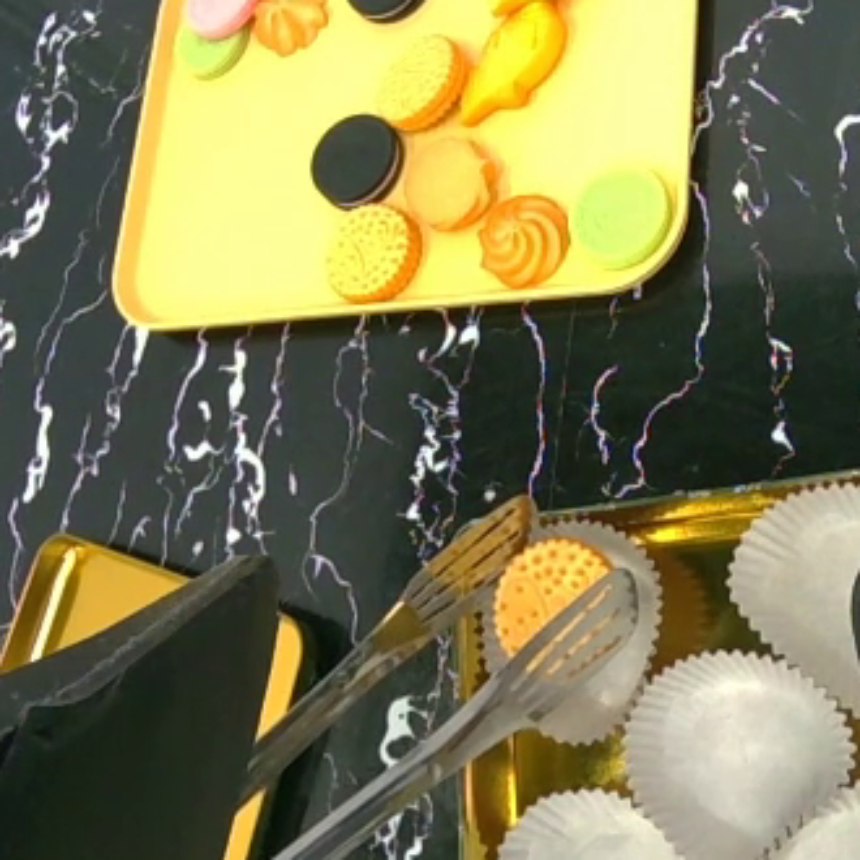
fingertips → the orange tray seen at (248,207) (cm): 42
